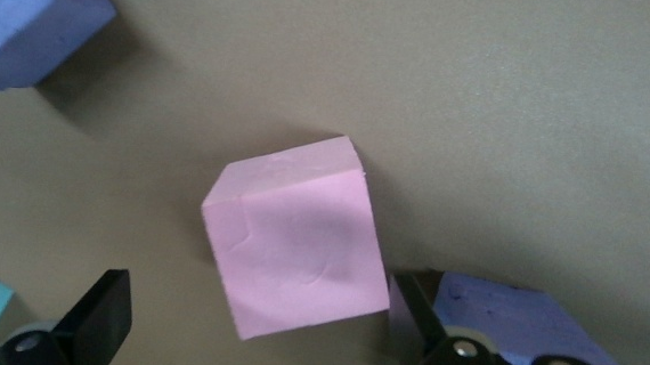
**If a marble started at the purple block at (9, 3) and rolled straight toward the right edge of the photo, would it cross the photo's centre line?**
Yes

**For the pink block at (289, 218) to have a larger x coordinate than the purple block at (9, 3), which way must the x-axis increase across the image: right or left?**
Right

